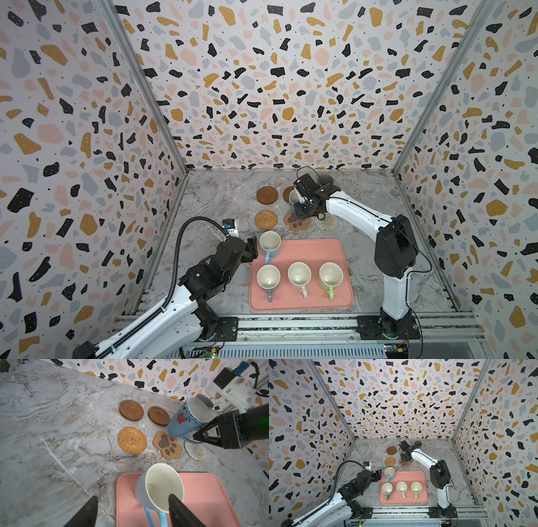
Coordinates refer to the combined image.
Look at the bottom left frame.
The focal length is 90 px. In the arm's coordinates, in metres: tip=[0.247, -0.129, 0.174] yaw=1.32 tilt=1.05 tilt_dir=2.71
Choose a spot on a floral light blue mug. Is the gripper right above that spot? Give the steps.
Floral light blue mug: at (188, 419)
Where the gripper would land: (112, 505)
Offset right in the image ≈ 0.158 m
Offset up in the image ≈ 0.178 m
Image right, in the arm's axes = (cos(yaw), sin(yaw)) = (cos(1.32), sin(1.32)) = (0.248, 0.969)
Image up, in the arm's axes = (-sin(yaw), cos(yaw)) = (-0.969, 0.248)
Move = offset right × image right + offset up × image up = 0.158 × (0.248, 0.969) + 0.178 × (-0.969, 0.248) = (-0.133, 0.197) m
Target = tip + move = (0.247, -0.129) + (-0.133, 0.197) = (0.114, 0.068) m
Distance to move = √((-0.133)² + 0.197²) = 0.238 m
Lined up (within 0.02 m)? 0.238 ≥ 0.02, so no
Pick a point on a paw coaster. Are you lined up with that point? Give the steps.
Paw coaster: at (167, 445)
Where the gripper would land: (112, 505)
Offset right in the image ≈ 0.184 m
Offset up in the image ≈ 0.187 m
Image right, in the arm's axes = (cos(yaw), sin(yaw)) = (cos(1.32), sin(1.32)) = (0.248, 0.969)
Image up, in the arm's axes = (-sin(yaw), cos(yaw)) = (-0.969, 0.248)
Move = offset right × image right + offset up × image up = 0.184 × (0.248, 0.969) + 0.187 × (-0.969, 0.248) = (-0.136, 0.225) m
Target = tip + move = (0.247, -0.129) + (-0.136, 0.225) = (0.111, 0.096) m
Distance to move = √((-0.136)² + 0.225²) = 0.263 m
Lined up (within 0.02 m)? 0.263 ≥ 0.02, so no
